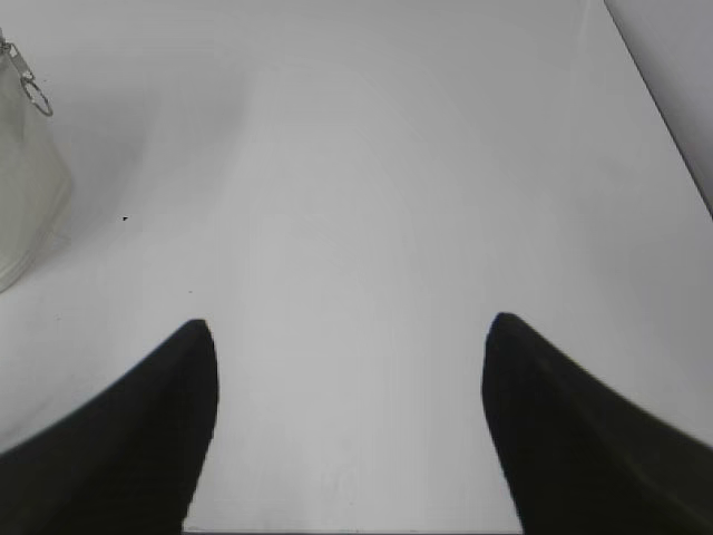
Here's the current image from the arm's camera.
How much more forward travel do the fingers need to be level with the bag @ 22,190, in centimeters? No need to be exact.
25 cm
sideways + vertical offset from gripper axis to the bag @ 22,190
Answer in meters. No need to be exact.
left: 0.21 m, then down: 0.04 m
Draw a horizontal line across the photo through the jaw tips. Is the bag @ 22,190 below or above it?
above
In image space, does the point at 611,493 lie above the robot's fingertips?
no
